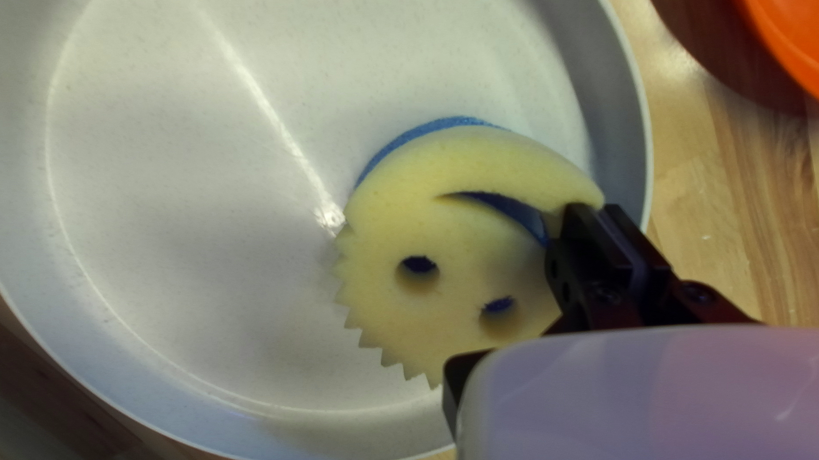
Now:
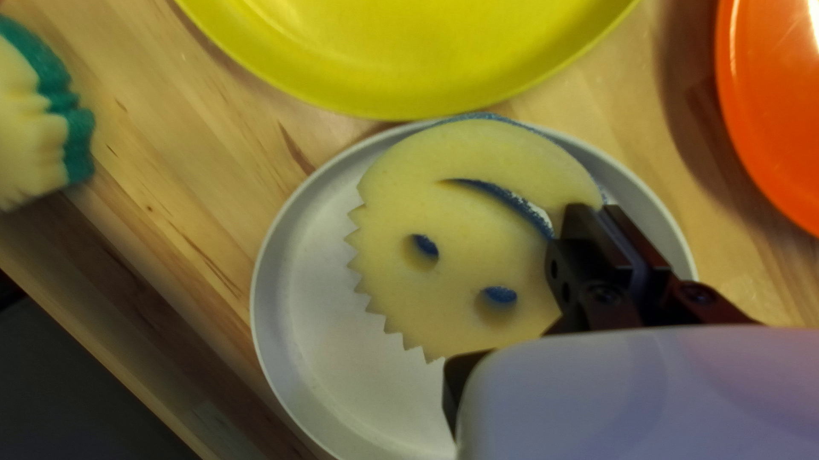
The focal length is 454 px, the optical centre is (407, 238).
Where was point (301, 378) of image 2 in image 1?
[84, 308]
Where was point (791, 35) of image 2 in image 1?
out of view
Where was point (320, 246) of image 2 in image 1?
[97, 84]
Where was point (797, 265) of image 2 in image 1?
[755, 148]
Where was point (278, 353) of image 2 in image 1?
[34, 265]
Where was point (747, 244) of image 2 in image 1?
[704, 115]
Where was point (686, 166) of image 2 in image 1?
out of view
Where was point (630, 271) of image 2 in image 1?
on the gripper
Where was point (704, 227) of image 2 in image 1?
[656, 87]
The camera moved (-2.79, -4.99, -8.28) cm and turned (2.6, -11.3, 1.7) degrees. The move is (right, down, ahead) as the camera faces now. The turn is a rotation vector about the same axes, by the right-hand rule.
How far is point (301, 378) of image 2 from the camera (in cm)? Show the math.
Same point in image 1: (84, 308)
Lens distortion: small
With the camera's turn undone = (84, 308) rotated by (-2.6, 11.3, -1.7) degrees = (204, 328)
Parallax in x = 204 - 301 = -97 px
Pixels from centre = 204 - 407 = -203 px
Depth = (focal length * move right - pixels from centre * move ahead) / parallax = (454 * (-2.79) - (-203) * (-8.28)) / (-97) = (-1266.66 - 1680.84) / (-97) = -2947.5 / (-97) = 30.4 cm
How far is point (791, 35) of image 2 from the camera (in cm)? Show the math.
Same point in image 1: out of view, so can't triangulate
Estimated depth ~ 20.2 cm
